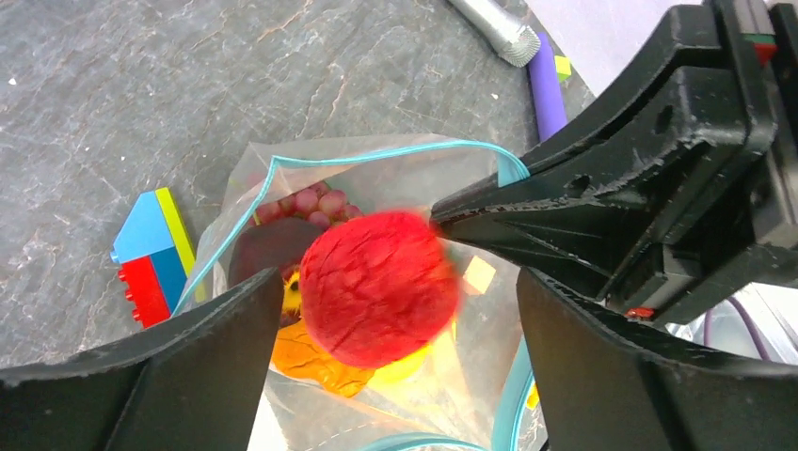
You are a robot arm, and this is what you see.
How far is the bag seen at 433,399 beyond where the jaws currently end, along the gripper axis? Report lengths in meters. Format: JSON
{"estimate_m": 0.042}

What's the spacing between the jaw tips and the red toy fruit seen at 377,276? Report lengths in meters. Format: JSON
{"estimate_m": 0.010}

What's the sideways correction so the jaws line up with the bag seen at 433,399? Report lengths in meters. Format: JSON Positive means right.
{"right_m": 0.030}

